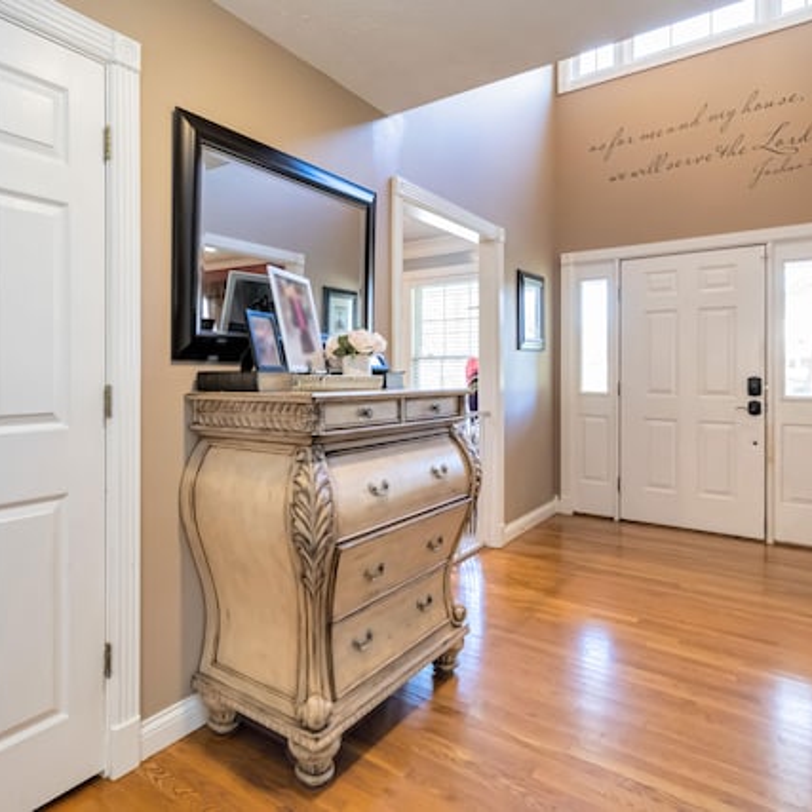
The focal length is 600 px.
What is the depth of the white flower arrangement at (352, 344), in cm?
212.3
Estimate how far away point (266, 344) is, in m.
2.025
